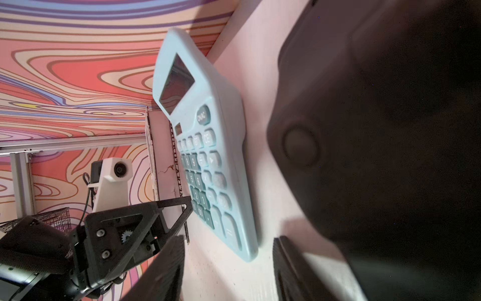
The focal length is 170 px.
**For alignment with the calculator @ <199, 100>, how should the TCP move sideways and vertically in the tool frame?
Options: 0.9 inches to the left, 2.6 inches down | 0.9 inches to the left, 2.6 inches up | 0.9 inches to the right, 2.6 inches up | 0.9 inches to the right, 2.6 inches down**
0.9 inches to the left, 2.6 inches up

**Would the calculator @ <199, 100> remain out ahead of the end effector after it moves 3 inches forward?
Options: No | Yes**
No

